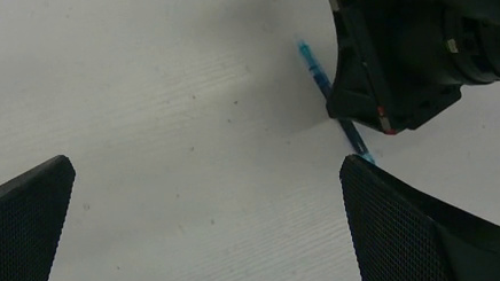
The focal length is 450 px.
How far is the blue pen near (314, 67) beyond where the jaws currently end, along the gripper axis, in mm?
Close to 190 millimetres.
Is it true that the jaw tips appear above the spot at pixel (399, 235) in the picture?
Yes.
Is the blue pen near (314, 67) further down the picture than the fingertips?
No.
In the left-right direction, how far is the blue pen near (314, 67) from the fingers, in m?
My estimate is 0.082 metres right.
